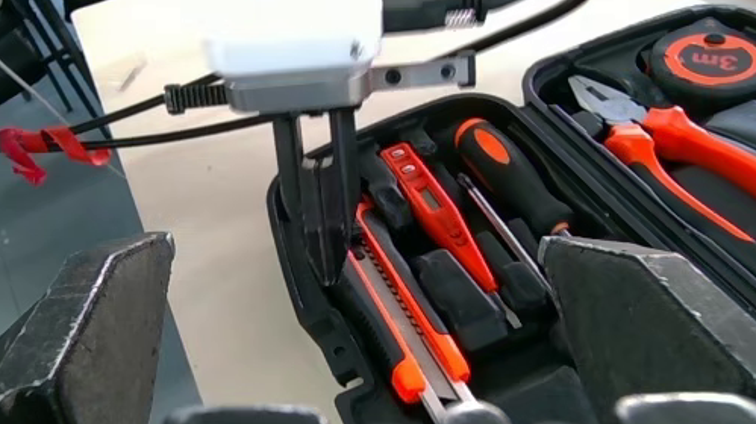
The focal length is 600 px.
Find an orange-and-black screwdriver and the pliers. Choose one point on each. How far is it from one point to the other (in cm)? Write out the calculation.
Orange-and-black screwdriver: at (502, 168), depth ~ 27.4 cm
Pliers: at (644, 135), depth ~ 25.7 cm
Difference in the image plane ~ 5.8 cm
Depth difference = 27.4 - 25.7 = 1.7 cm
Total distance = sqrt(difference in the image plane**2 + depth difference**2) = sqrt(5.8**2 + 1.7**2) = 6.0 cm
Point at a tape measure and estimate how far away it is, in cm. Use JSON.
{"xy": [708, 67], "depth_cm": 28.3}
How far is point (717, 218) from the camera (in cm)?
22.9
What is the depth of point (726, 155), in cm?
24.7
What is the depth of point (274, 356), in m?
0.258
